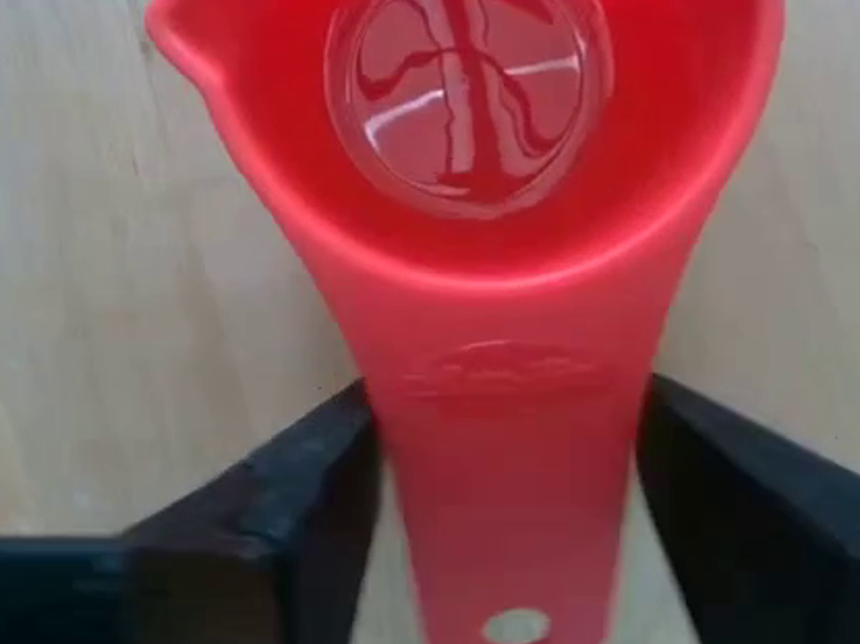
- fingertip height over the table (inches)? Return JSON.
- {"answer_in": 0.9}
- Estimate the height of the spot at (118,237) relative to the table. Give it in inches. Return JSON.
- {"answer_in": 0.0}
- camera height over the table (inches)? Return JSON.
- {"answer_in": 5.1}
